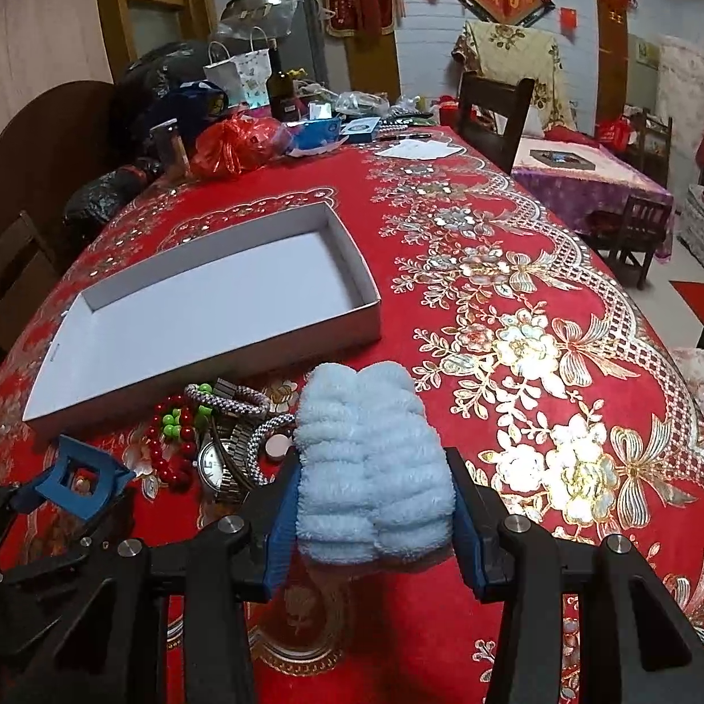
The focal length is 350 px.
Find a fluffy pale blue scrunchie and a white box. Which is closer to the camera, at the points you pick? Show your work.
Fluffy pale blue scrunchie: pixel (377, 494), depth ≈ 9.4 cm
White box: pixel (276, 290), depth ≈ 31.3 cm
Compare the depths: 9.4 < 31.3
Answer: fluffy pale blue scrunchie
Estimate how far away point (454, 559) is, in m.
0.151
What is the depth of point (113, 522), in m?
0.150
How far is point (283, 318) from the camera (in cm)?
28.4
